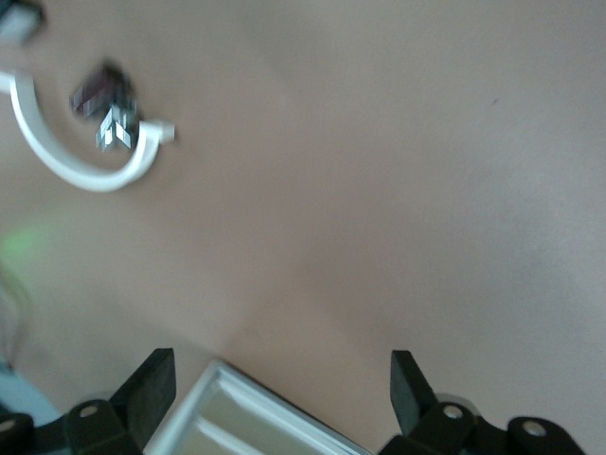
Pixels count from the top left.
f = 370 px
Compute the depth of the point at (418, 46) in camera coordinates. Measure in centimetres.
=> Estimated at 29.9 centimetres.
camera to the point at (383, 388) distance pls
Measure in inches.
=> The point at (383, 388) sits about 18.8 inches away.
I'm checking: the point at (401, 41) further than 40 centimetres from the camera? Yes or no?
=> no
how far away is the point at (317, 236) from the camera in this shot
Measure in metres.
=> Roughly 0.399 metres from the viewpoint.
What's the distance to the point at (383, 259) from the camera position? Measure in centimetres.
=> 39.4 centimetres or so.
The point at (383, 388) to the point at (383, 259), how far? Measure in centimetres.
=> About 19.5 centimetres apart.
